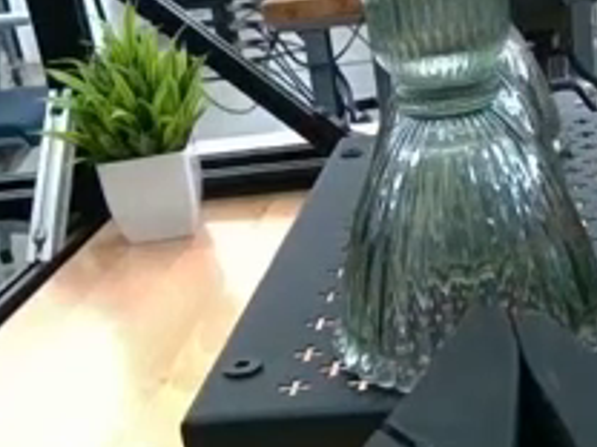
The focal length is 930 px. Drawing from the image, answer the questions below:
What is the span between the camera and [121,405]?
1.600 feet

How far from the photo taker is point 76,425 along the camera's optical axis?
477 mm

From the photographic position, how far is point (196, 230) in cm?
72.2

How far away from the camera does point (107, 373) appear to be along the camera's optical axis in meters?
0.525

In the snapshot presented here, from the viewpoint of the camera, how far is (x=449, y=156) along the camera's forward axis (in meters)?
0.207

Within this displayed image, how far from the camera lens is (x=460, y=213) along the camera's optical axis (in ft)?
0.675

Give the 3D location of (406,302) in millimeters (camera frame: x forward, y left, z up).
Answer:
(211, -25, -18)

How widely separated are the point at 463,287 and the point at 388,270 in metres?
0.018

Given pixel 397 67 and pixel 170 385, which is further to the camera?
pixel 170 385

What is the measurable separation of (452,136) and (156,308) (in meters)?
0.416

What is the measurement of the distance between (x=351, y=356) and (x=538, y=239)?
51 mm

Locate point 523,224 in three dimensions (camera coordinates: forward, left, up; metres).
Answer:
(0.206, -0.051, 0.000)

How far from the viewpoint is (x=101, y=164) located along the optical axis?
2.250 ft

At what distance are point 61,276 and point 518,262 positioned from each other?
0.518m

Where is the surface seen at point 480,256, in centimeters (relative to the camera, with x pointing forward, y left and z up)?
(20.6, -4.1, -0.7)

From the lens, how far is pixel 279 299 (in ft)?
0.848

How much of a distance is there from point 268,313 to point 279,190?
1.758ft

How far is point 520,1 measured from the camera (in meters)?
0.673

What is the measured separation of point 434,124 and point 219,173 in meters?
0.616
